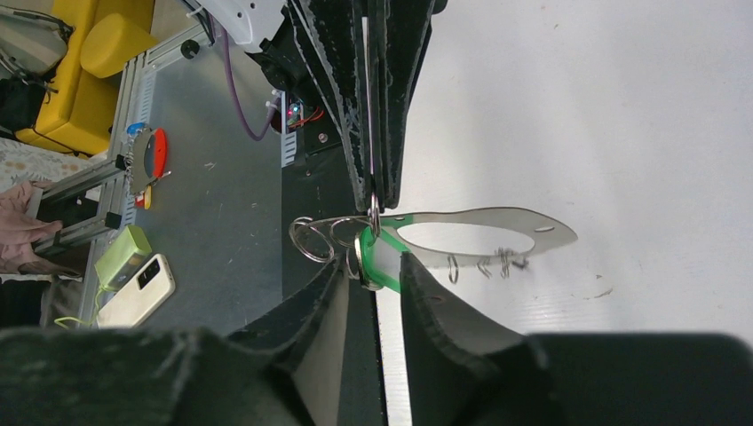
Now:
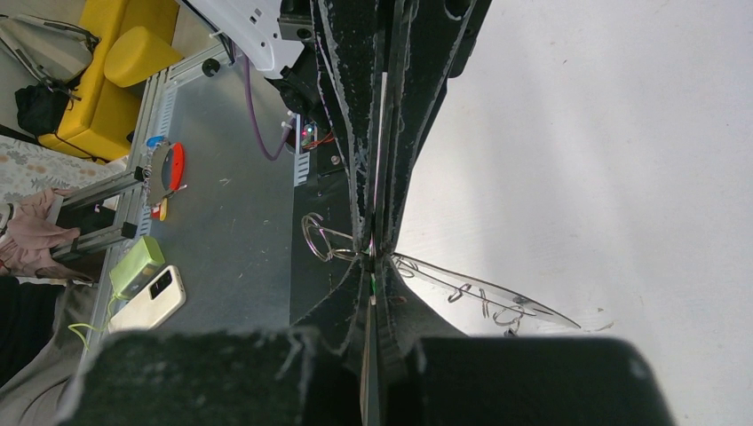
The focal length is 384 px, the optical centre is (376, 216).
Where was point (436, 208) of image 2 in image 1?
[428, 181]
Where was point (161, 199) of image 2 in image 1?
[144, 187]
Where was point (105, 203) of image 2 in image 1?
[87, 194]
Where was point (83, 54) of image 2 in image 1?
[58, 44]
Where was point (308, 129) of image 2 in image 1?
[294, 108]
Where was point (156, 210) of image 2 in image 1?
[140, 199]
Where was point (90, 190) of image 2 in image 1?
[70, 181]
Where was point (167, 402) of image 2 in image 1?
on the gripper
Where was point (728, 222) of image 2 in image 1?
[726, 181]
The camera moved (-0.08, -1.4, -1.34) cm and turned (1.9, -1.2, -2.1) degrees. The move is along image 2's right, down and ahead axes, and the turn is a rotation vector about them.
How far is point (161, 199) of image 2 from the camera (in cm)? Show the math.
Match in image 1: (144, 187)
Lens distortion: small
Without the rotation = (144, 187) rotated by (-1.9, 1.2, 2.1) degrees = (156, 192)
Disparity in y = 192 - 199 = -7 px, too small to triangulate
Depth by eye ≈ 73.1 cm
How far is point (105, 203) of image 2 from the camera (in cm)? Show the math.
Match in image 1: (87, 194)
Lens distortion: small
Without the rotation = (87, 194) rotated by (-1.9, 1.2, 2.1) degrees = (101, 197)
Disparity in y = 197 - 203 = -6 px, too small to triangulate
Depth by eye ≈ 83.5 cm
